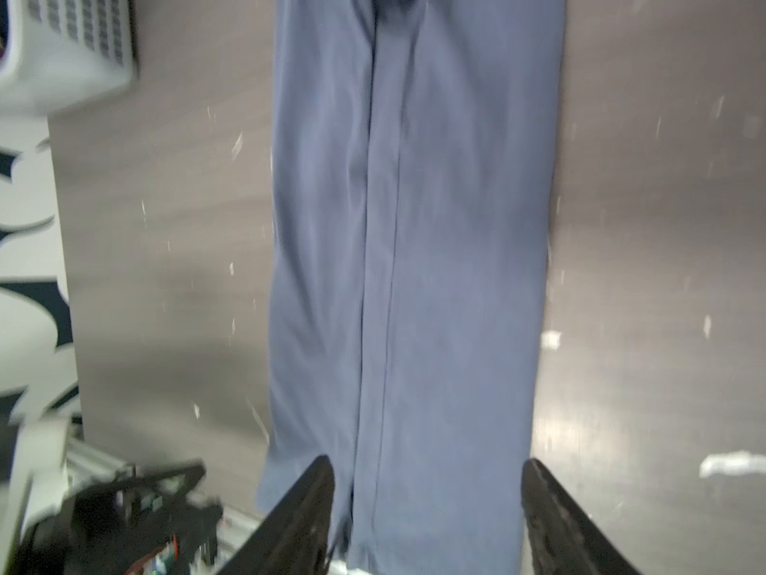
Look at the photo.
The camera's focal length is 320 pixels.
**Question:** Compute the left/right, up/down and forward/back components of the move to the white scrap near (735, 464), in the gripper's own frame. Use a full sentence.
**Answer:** The hand-frame displacement from the fingertips to the white scrap near (735, 464) is 6.7 inches right, 2.9 inches down and 2.1 inches forward.

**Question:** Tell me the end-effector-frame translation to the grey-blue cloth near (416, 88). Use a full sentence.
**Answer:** In the end effector's frame, the offset from the fingertips to the grey-blue cloth near (416, 88) is 0.3 inches left, 4.1 inches up and 8.4 inches forward.

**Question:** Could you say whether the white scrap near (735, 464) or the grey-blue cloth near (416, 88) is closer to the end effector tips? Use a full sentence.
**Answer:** Comparing the white scrap near (735, 464) with the grey-blue cloth near (416, 88), the fingertips are nearer to the white scrap.

